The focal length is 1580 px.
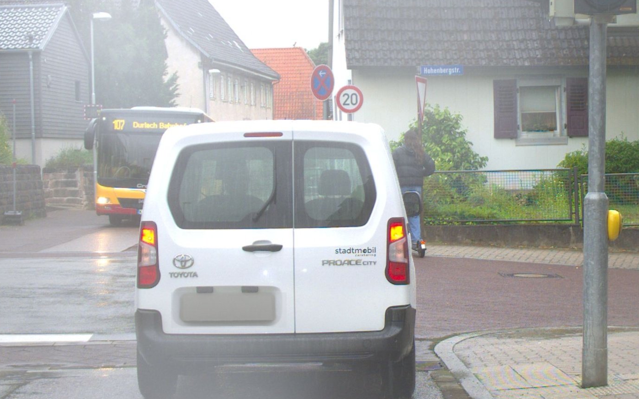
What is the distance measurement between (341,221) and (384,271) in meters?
0.40

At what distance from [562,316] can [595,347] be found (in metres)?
3.14

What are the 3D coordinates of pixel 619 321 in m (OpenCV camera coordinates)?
(3.01, 1.22, 15.88)

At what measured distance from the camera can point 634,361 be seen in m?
11.7

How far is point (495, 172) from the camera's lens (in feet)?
112

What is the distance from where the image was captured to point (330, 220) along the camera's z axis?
967 centimetres

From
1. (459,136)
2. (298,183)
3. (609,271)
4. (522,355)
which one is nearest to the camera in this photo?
(298,183)

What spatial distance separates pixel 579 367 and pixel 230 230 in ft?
10.5

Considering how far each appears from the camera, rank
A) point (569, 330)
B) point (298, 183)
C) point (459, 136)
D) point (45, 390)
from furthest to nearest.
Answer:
point (459, 136) > point (569, 330) > point (45, 390) > point (298, 183)

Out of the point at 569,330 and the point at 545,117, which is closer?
the point at 569,330

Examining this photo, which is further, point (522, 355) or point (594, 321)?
point (594, 321)

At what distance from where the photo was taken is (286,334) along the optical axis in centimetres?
961

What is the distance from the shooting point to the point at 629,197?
1232 inches

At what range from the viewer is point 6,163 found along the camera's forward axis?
1531 inches

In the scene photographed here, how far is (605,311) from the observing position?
16800mm

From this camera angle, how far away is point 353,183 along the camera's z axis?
9713 millimetres

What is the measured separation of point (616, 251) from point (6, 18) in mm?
33906

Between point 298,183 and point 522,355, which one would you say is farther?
point 522,355

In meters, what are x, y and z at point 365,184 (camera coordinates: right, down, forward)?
(0.28, -0.10, 9.72)

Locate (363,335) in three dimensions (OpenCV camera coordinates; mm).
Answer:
(265, 820, 9625)

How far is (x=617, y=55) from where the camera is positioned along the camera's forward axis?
33.9m

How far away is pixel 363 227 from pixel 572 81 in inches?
992

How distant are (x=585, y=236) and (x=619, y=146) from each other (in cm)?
768
